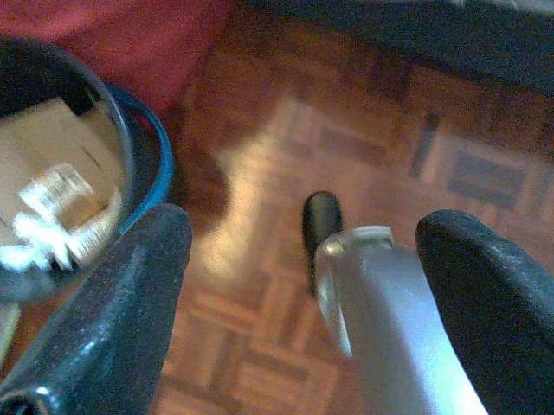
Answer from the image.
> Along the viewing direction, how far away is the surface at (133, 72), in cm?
48.2 cm
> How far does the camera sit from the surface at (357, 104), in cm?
63.0 cm
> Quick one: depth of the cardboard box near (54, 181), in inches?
19.5 in
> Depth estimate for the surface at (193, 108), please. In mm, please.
636 mm
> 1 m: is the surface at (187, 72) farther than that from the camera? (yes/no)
no
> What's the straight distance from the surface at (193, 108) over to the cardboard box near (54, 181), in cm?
26.0 cm
